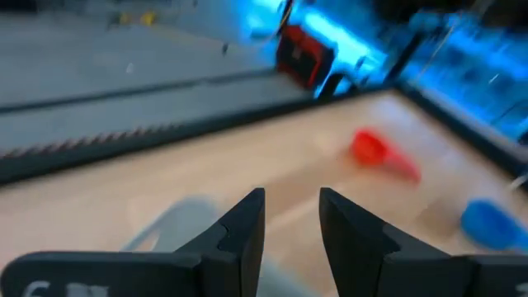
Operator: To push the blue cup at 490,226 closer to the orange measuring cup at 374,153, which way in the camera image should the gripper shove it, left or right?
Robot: left
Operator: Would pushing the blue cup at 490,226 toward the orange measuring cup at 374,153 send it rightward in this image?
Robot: no
